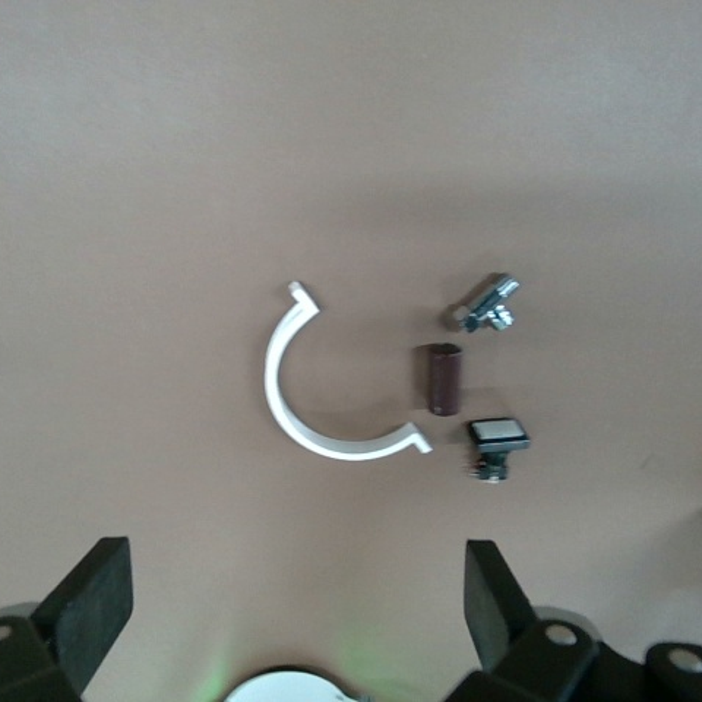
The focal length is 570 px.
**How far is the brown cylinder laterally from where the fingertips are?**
Right 10.6 centimetres.

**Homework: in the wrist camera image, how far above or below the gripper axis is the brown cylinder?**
Up 3.5 centimetres.

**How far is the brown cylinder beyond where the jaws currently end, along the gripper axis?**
Approx. 33.7 centimetres.

